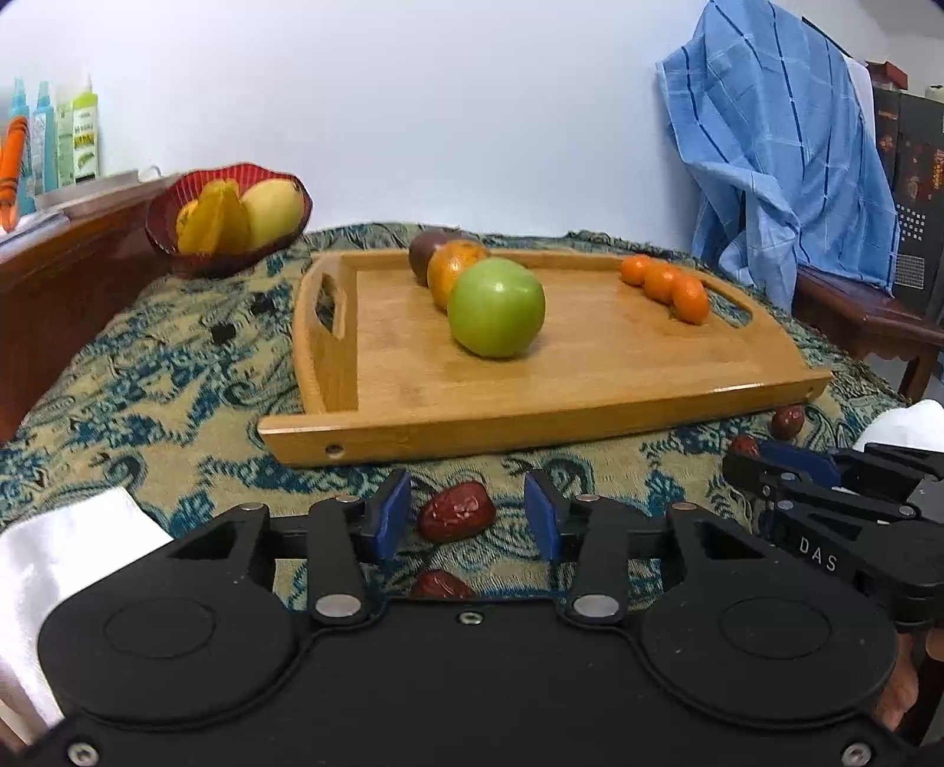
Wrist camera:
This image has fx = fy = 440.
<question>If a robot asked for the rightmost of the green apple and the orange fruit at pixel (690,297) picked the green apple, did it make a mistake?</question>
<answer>yes</answer>
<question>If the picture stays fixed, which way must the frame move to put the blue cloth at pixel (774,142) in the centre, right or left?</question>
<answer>right</answer>
